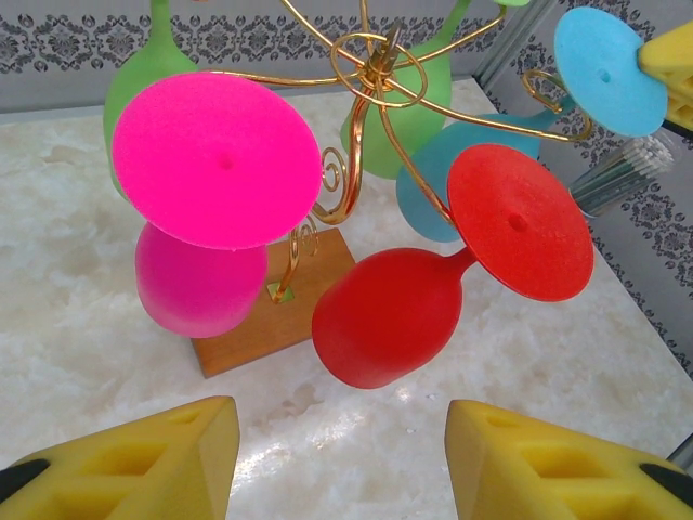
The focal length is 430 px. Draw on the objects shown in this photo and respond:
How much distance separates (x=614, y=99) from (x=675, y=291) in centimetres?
67.2

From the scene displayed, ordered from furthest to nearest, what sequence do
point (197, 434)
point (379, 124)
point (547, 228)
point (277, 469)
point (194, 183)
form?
point (277, 469)
point (379, 124)
point (547, 228)
point (194, 183)
point (197, 434)

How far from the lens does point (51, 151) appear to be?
495 millimetres

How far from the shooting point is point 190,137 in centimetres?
15.6

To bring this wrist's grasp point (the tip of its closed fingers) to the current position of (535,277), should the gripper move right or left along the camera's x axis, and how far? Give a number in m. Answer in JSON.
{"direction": "right", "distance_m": 0.076}

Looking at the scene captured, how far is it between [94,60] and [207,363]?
15.66 inches

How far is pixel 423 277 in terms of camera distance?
9.13 inches

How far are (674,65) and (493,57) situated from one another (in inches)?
28.74

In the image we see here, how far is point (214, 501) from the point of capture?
3.12 inches

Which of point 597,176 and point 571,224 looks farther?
point 597,176

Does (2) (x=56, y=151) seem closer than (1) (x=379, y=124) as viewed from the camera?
No

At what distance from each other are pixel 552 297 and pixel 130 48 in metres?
0.570

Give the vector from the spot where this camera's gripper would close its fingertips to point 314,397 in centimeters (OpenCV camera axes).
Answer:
(-2.8, 11.1, 36.9)

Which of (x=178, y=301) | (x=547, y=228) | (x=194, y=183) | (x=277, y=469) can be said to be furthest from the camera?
(x=277, y=469)

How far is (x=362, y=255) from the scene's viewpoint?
0.568 m

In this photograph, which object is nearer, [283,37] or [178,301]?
[178,301]

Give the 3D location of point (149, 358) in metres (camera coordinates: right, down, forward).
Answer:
(-0.191, 0.095, 0.427)

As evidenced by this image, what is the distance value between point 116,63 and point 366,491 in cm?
58.4

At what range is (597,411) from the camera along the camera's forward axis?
1.887 ft

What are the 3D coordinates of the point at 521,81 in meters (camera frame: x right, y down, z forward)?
(0.365, -0.364, 0.847)

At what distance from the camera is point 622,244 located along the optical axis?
2.509 ft

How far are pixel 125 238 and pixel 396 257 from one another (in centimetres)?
35.6

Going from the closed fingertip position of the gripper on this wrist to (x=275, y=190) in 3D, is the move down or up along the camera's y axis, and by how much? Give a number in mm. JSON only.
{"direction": "up", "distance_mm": 62}

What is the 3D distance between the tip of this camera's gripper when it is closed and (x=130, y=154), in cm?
11.5

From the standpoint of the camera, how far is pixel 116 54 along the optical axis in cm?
52.2

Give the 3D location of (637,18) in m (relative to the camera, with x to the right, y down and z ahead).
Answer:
(0.464, -0.381, 0.656)

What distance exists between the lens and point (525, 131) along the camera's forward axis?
0.235 m
